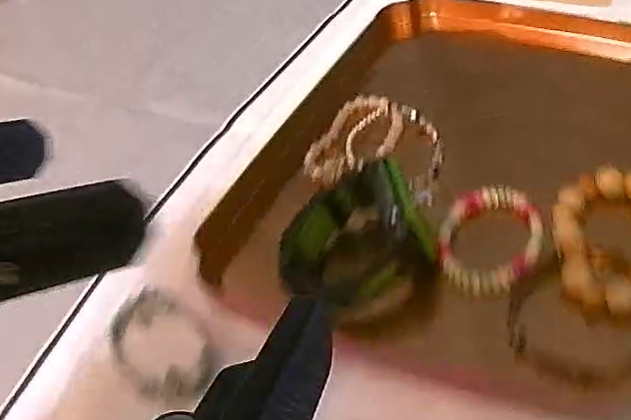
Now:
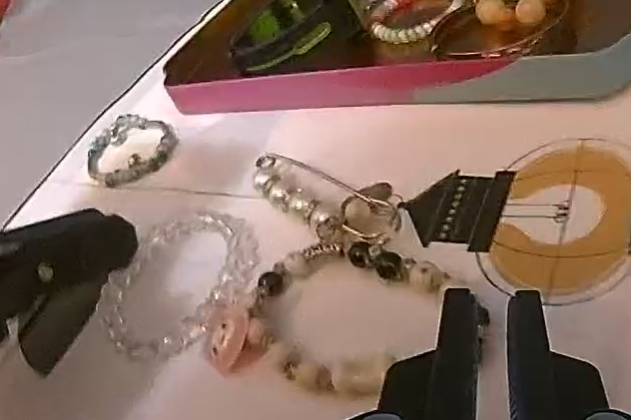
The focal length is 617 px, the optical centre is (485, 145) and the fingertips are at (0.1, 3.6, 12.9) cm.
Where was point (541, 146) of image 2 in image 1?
out of view
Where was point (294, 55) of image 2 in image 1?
[365, 315]
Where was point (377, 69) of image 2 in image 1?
[460, 372]
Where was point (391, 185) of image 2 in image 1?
out of view
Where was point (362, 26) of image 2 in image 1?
[431, 260]
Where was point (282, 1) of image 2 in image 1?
[337, 196]
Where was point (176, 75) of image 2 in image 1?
[213, 261]
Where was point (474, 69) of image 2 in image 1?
[563, 402]
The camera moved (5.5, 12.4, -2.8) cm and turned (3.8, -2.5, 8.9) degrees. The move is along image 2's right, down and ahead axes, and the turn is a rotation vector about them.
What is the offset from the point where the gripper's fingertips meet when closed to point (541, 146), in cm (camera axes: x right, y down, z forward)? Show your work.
Same point in image 1: out of view, so can't triangulate
Depth by eye ≈ 20.1 cm
Right of the camera = (x − centre x) × depth / focal length = (541 − 485) × 20.1 / 617 = 1.8 cm
Down from the camera = (y − centre y) × depth / focal length = (146 − 145) × 20.1 / 617 = 0.0 cm
Offset = (right, down, depth) − fingertips = (1.8, 0.0, 20.1) − (0.1, 3.6, 12.9) = (1.7, -3.6, 7.2) cm
Would closing now pinch that exact spot? no
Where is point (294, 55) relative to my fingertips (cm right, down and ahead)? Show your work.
Same point in image 1: (365, 315)
Lens distortion: small
Corrected for the turn = (365, 315) rotated by (-3.8, 2.5, -8.9) degrees = (422, 373)
Disparity in y = 373 − 55 = 318 px
Pixels from centre = 373 − 145 = 228 px
Depth = (focal length × move down − pixels from centre × move ahead) / disparity = (617 × 12.4 − 228 × (-2.8)) / 318 = (7650.8 − (-638.4)) / 318 = 8289.2 / 318 = 26.1 cm
Right of the camera ≈ -8.4 cm
Down from the camera ≈ -4.0 cm
Offset = (right, down, depth) − fingertips = (-8.4, -4.0, 26.1) − (0.1, 3.6, 12.9) = (-8.5, -7.6, 13.2) cm
Would closing now pinch that exact spot? no
